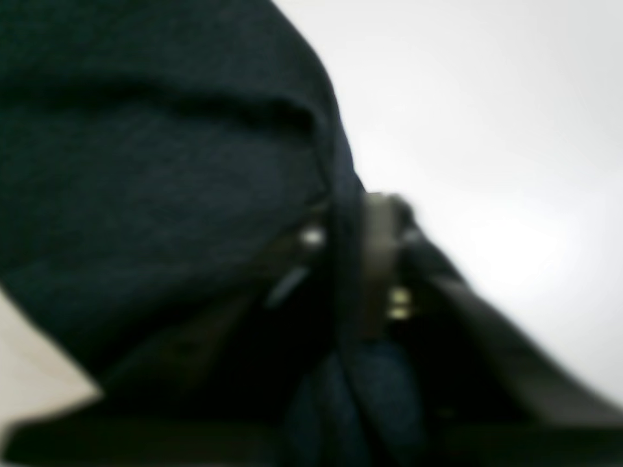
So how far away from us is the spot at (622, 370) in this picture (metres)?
0.112 metres.
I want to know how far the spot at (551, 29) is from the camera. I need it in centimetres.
13.2 centimetres.
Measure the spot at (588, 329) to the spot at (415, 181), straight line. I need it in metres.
0.081 metres.
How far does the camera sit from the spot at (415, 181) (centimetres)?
11.3 centimetres.
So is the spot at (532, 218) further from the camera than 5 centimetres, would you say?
Yes.
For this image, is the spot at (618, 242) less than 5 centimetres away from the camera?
No.
